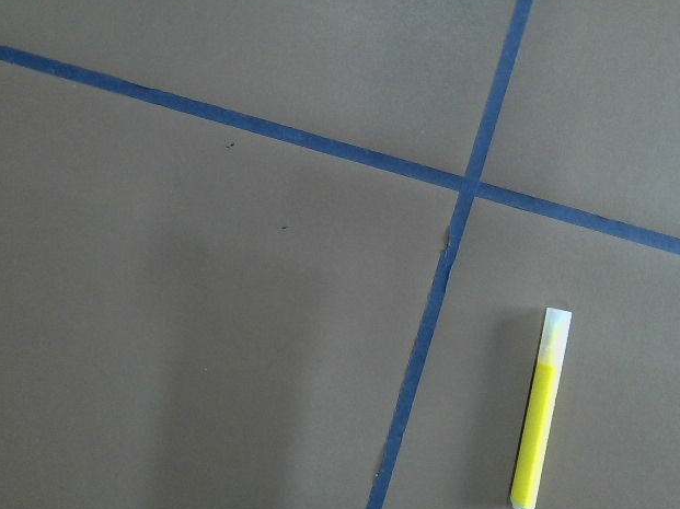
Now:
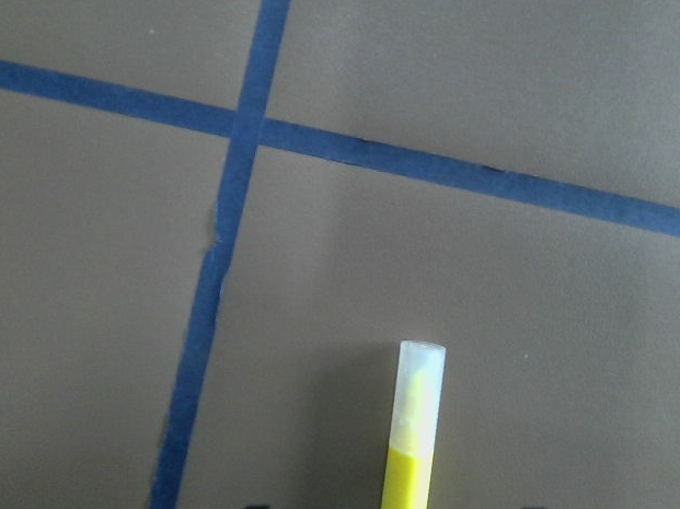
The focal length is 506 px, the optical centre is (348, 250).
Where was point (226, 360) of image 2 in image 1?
[449, 311]
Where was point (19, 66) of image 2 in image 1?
[348, 145]
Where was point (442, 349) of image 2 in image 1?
[570, 312]
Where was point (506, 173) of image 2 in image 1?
[609, 219]
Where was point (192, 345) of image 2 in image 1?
[432, 301]
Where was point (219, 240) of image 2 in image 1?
[450, 245]
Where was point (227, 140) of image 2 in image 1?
[457, 193]
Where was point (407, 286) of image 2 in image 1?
[551, 277]
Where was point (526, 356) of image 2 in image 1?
[613, 320]
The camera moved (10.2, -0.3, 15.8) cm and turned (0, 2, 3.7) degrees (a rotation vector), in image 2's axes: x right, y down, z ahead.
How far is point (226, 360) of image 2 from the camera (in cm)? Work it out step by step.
Same point in image 1: (449, 311)
Lens distortion: small
With the camera's turn undone = (449, 311) rotated by (0, -2, -3.7) degrees = (434, 305)
Parallax in x = 434 - 226 = 208 px
Pixels from centre = 434 - 348 = 86 px
Depth = (focal length · move right - pixels from centre · move ahead) / parallax = (506 · 10.2 - 86 · 15.8) / 208 = (5161.2 - 1358.8) / 208 = 3802.4 / 208 = 18.3 cm
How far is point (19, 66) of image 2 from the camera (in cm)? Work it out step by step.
Same point in image 1: (348, 145)
Lens distortion: small
With the camera's turn undone = (348, 145) rotated by (0, -2, -3.7) degrees = (324, 146)
Parallax in x = 324 - 19 = 305 px
Pixels from centre = 324 - 348 = -24 px
Depth = (focal length · move right - pixels from centre · move ahead) / parallax = (506 · 10.2 - (-24) · 15.8) / 305 = (5161.2 - (-379.2)) / 305 = 5540.4 / 305 = 18.2 cm
